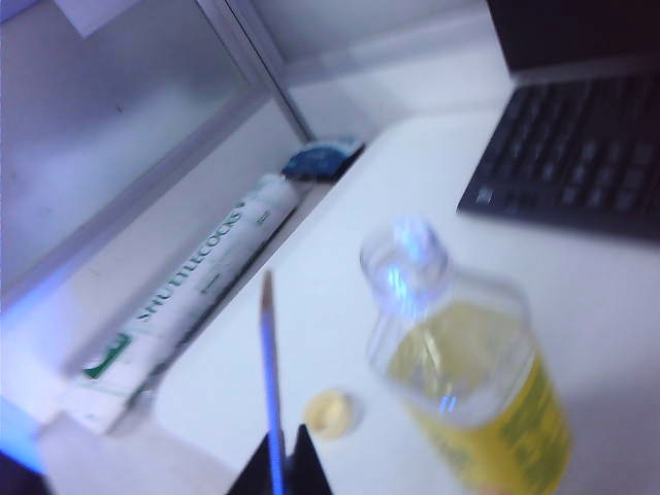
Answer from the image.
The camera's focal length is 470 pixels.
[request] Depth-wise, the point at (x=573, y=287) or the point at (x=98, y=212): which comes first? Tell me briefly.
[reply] Closer: the point at (x=573, y=287)
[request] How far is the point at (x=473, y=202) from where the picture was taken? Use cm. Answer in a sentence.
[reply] I'd say 42.7 centimetres.
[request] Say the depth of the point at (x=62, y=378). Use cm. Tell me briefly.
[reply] 63.1 centimetres.
